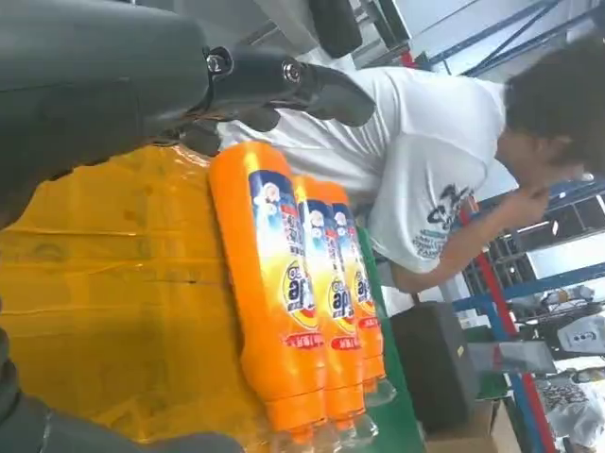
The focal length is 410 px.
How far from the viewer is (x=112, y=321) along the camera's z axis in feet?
0.874

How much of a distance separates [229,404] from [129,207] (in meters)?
0.184

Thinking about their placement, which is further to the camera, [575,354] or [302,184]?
[575,354]

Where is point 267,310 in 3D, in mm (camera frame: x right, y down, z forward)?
(-31, 74, 352)

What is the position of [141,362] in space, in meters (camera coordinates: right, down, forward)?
(-0.113, 0.096, 0.276)

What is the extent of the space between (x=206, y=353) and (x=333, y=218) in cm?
23.5

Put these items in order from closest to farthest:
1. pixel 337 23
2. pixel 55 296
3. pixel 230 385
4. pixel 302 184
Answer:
pixel 55 296
pixel 230 385
pixel 302 184
pixel 337 23

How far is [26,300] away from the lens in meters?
0.223

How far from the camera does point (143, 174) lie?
1.126 ft

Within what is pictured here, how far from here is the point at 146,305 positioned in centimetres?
29.7

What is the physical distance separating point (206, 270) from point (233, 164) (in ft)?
0.357

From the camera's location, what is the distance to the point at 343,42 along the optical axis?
108.8cm

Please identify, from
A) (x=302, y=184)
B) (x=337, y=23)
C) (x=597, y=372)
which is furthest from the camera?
(x=597, y=372)

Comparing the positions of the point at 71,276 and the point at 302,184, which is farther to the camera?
the point at 302,184

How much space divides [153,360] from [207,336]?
2.50 inches

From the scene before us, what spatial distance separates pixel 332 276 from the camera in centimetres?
45.5

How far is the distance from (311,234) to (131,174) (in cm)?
20.6

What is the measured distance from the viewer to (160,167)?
36.5 cm

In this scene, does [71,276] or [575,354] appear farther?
[575,354]

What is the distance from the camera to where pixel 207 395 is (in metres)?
0.319

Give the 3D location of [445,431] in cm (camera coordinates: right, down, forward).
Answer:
(26.3, 38.0, 75.1)

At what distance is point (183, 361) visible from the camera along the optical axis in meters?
0.309

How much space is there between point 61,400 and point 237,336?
17.5 centimetres
